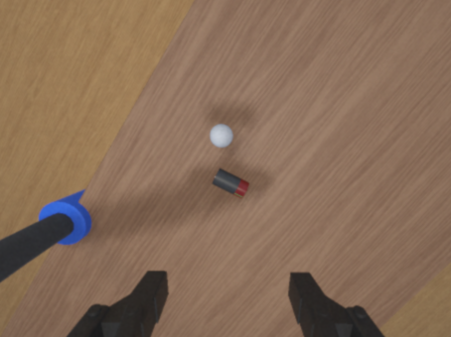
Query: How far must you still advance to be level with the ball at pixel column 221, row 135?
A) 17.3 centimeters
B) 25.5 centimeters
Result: B)
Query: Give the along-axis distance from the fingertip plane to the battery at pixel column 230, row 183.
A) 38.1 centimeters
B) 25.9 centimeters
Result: B)
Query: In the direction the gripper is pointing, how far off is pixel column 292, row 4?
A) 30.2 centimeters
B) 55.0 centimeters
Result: A)
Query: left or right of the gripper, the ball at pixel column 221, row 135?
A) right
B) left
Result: B)
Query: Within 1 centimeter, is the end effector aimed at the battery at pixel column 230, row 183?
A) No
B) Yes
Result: A)
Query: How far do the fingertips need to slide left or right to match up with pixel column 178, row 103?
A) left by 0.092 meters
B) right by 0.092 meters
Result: A)
